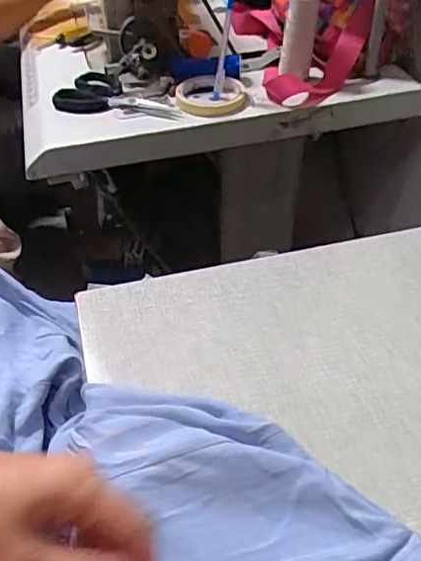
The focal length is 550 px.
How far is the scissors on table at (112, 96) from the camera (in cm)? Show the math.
Edge pixels: (53, 104), (179, 110)
True size ≈ 16.8 cm
Size in pixels = √((179 − 53)² + (110 − 104)²) = 126 px
Depth = focal length × true size / size in pixels = 550 × 16.8 / 126 = 73.3 cm
